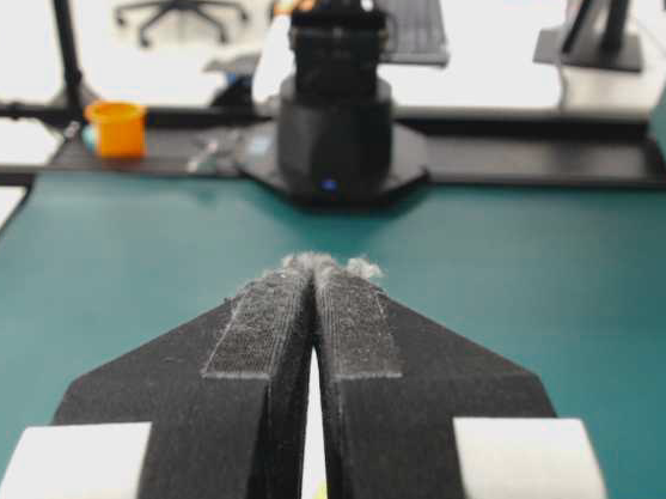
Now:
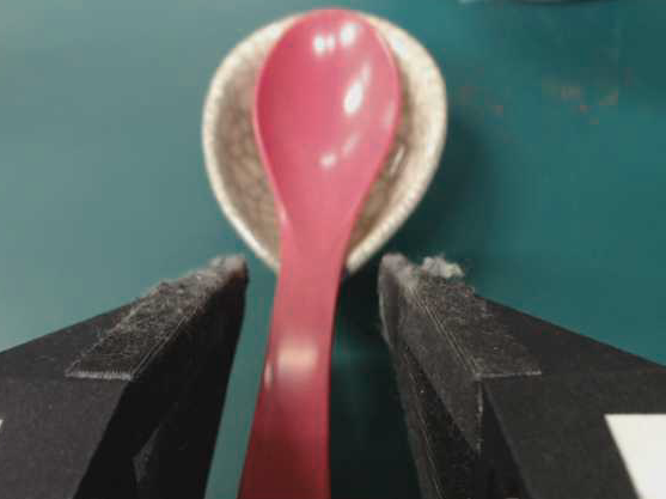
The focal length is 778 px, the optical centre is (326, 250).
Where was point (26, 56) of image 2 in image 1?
out of view
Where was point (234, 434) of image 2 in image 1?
out of view
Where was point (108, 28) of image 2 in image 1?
out of view
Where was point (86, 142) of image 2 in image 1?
out of view
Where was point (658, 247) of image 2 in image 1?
out of view
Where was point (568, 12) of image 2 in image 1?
out of view
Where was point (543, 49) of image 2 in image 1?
out of view
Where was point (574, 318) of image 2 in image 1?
out of view
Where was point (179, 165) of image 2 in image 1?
out of view
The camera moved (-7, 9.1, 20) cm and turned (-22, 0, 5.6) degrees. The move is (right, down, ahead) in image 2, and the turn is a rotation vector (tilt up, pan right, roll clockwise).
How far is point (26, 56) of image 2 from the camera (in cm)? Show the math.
Match in image 1: out of view, so can't triangulate
Depth ≈ 25.4 cm
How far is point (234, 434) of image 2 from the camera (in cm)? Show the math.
Match in image 1: out of view, so can't triangulate
Depth ≈ 17.6 cm
